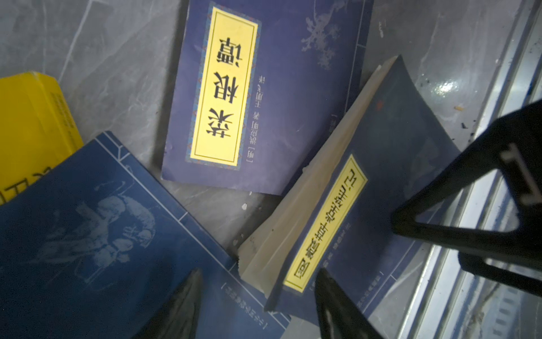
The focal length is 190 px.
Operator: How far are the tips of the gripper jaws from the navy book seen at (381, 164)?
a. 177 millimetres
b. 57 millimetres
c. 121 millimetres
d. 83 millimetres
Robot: c
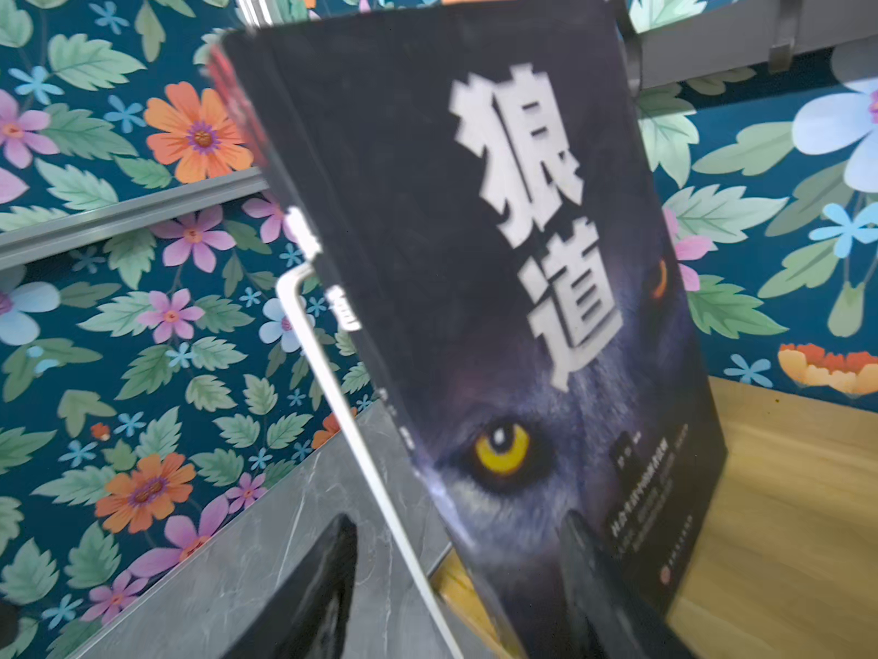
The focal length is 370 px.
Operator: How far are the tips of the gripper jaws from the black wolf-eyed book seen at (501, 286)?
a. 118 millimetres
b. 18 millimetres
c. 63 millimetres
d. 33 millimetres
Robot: c
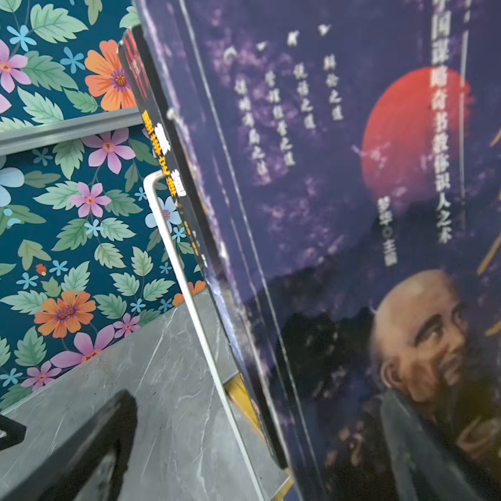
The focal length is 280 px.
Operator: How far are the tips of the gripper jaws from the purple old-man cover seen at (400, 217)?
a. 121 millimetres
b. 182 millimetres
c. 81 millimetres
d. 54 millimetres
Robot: c
